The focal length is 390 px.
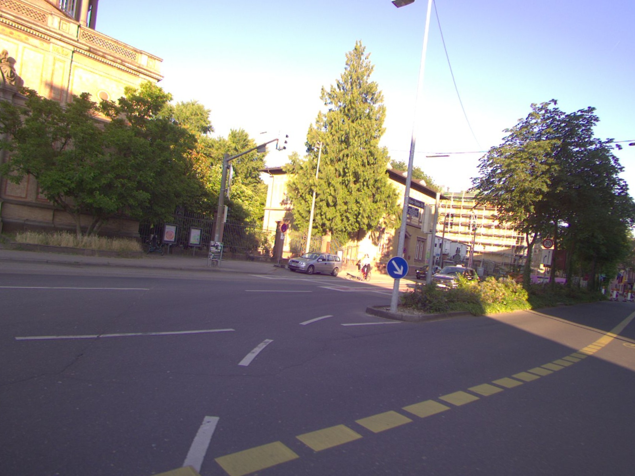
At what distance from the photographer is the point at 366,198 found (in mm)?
33825

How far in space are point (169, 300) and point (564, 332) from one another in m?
11.5

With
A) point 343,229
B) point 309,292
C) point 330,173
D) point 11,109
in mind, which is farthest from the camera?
point 343,229

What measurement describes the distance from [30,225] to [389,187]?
84.1 ft

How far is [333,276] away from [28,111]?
1854 centimetres

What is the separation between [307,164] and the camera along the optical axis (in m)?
33.8

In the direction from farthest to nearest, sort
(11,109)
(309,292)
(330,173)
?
(330,173), (11,109), (309,292)

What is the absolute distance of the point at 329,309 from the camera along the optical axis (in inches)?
408

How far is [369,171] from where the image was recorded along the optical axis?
111 ft

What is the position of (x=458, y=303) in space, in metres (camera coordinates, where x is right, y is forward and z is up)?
(4.86, 13.26, -2.15)

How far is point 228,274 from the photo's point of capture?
62.7ft

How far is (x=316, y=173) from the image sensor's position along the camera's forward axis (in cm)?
3396

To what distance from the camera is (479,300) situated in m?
13.7

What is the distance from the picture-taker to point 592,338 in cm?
1160

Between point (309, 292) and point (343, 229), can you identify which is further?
point (343, 229)

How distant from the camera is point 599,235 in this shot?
3244 cm

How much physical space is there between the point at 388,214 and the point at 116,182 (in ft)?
71.9

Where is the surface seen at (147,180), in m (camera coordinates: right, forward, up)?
(-7.43, 17.31, 2.40)

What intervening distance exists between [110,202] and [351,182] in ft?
67.5

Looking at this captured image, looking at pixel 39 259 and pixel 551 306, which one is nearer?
pixel 39 259

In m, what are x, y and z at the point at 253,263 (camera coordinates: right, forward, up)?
(-4.40, 27.00, -1.73)

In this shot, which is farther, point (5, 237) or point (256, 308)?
point (5, 237)

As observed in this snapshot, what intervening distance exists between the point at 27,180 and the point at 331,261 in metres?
17.3
